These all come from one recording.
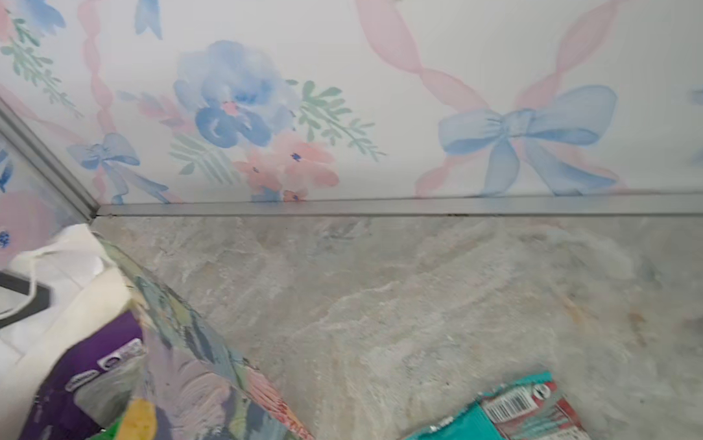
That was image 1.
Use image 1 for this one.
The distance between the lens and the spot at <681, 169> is 50.1 centimetres.
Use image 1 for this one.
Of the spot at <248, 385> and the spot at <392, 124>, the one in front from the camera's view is the spot at <248, 385>.
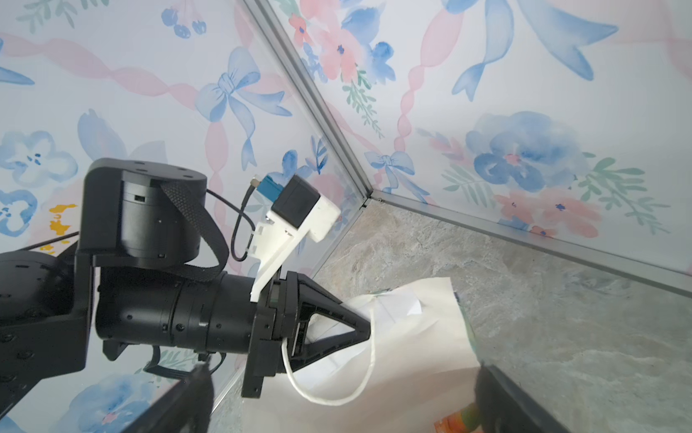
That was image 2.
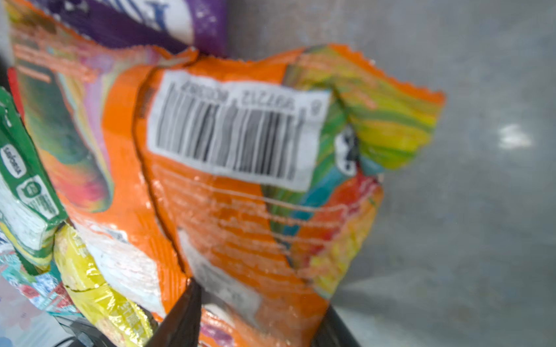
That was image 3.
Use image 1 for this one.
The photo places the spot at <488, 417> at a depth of 38.2 centimetres.
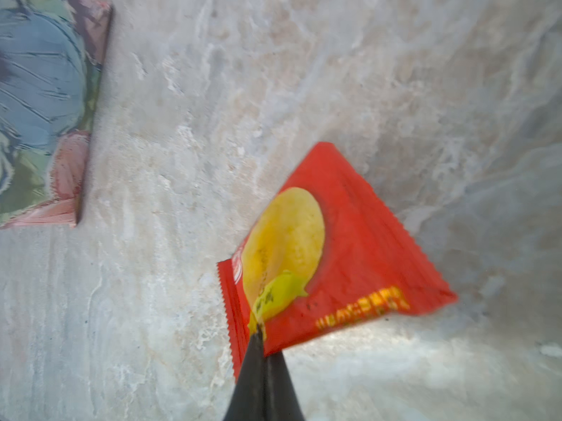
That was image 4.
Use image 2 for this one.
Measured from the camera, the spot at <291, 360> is 22.3 centimetres away.
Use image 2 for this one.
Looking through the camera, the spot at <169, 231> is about 19.0 centimetres away.
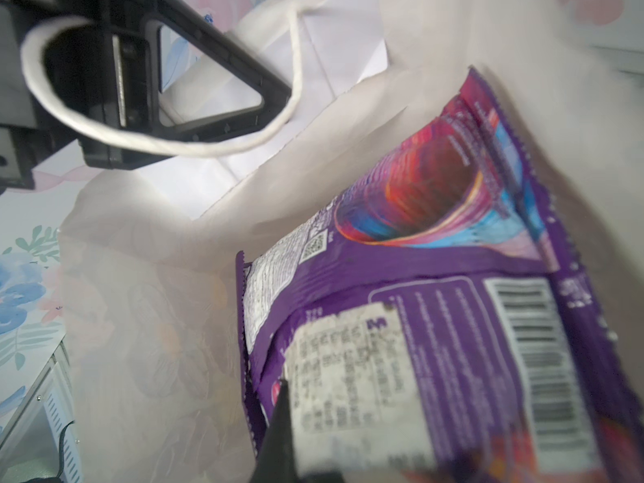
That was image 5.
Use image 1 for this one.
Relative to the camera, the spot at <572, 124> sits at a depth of 48.6 centimetres.
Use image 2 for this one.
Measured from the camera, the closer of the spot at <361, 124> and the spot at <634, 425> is the spot at <634, 425>.
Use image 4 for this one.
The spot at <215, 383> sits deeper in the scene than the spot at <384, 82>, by 5.5 centimetres.
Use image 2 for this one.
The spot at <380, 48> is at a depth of 43.3 centimetres.
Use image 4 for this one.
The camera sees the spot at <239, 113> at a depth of 15.5 centimetres.
